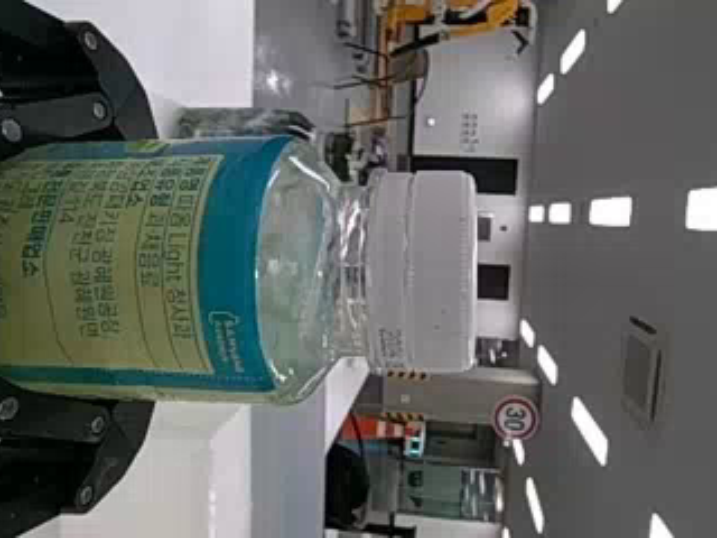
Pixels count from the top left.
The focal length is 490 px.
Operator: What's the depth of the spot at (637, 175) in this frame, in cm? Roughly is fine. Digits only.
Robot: 430
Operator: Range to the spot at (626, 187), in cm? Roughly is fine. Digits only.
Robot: 458
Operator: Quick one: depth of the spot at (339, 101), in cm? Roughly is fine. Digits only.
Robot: 438
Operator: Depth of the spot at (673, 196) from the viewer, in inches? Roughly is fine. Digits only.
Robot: 140
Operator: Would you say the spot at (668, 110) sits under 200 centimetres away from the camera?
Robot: no
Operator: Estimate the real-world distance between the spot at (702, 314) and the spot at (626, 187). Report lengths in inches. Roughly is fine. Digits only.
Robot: 76
